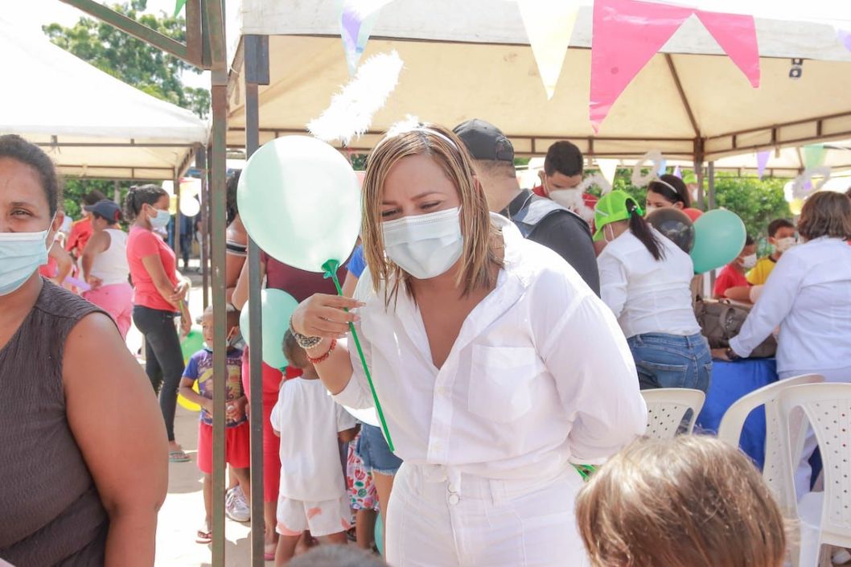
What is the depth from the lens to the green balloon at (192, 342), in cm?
605.1
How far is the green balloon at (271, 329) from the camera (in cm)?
313.3
